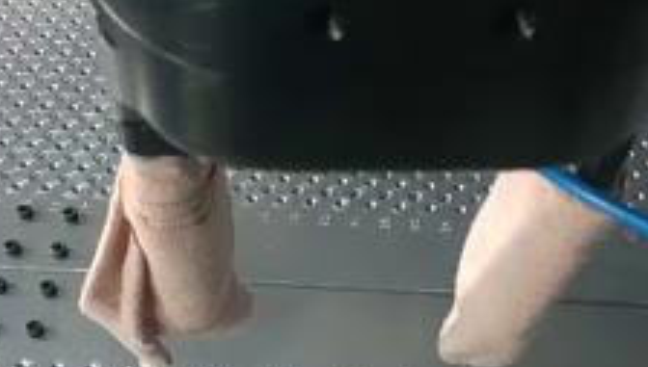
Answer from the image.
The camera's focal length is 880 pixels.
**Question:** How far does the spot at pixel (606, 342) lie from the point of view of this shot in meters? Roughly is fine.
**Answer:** 0.52 meters

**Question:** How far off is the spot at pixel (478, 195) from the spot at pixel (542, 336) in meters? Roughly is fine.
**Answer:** 0.12 meters

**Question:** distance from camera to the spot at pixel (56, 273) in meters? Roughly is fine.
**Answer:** 0.54 meters

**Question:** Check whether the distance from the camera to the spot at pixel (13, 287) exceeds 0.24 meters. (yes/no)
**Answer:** yes

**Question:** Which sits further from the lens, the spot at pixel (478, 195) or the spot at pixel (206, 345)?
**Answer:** the spot at pixel (478, 195)

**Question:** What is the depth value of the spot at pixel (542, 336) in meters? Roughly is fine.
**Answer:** 0.52 meters

